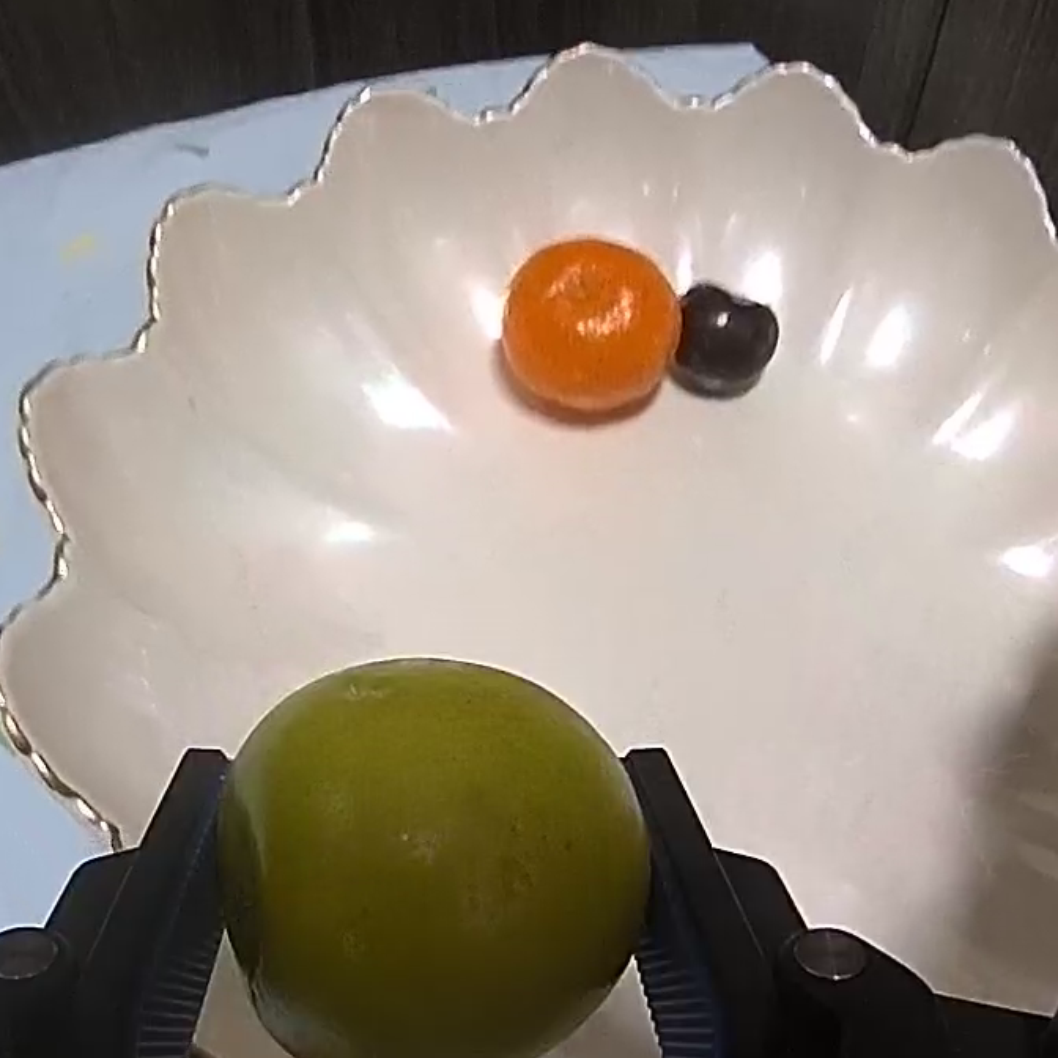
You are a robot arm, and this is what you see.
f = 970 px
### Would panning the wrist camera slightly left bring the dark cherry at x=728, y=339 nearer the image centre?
No.

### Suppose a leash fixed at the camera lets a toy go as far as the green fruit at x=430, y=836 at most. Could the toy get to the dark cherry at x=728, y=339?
No.

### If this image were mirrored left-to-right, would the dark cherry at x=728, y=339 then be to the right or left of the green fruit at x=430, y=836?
Left.

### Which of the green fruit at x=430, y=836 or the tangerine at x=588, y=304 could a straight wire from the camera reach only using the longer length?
The tangerine.

